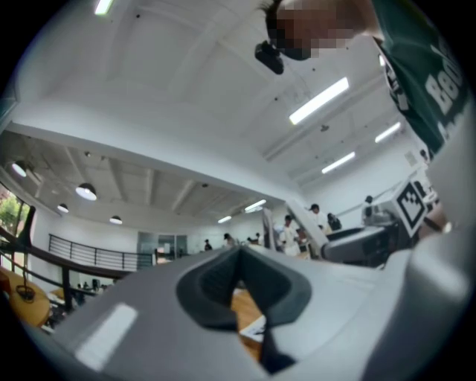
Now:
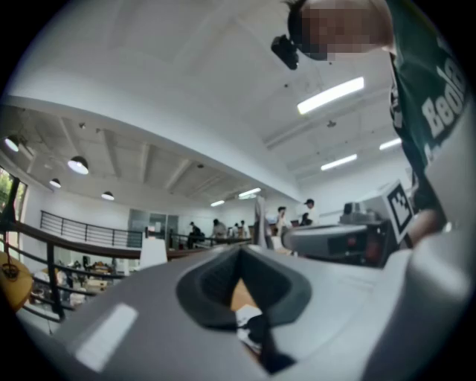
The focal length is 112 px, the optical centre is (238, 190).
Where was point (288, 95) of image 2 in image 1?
[279, 108]
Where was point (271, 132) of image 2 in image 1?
[268, 144]
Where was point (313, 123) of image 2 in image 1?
[307, 130]
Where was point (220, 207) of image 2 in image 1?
[228, 223]
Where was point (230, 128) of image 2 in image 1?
[229, 147]
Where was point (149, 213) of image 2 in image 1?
[157, 234]
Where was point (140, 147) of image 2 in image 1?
[145, 172]
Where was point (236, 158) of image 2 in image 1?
[239, 174]
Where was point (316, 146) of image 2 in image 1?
[313, 151]
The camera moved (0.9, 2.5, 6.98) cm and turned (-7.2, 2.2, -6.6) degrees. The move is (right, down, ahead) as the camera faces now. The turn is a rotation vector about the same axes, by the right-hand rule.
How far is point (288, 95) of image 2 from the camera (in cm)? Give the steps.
Same point in image 1: (279, 108)
Lens distortion: too large to triangulate
Depth ≈ 186.9 cm
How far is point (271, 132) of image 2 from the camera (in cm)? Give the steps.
Same point in image 1: (268, 144)
Lens distortion: too large to triangulate
Depth ≈ 286.8 cm
